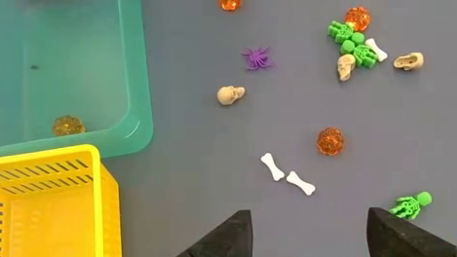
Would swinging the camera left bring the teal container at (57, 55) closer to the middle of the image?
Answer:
yes
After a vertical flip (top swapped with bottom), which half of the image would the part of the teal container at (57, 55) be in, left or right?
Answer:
left
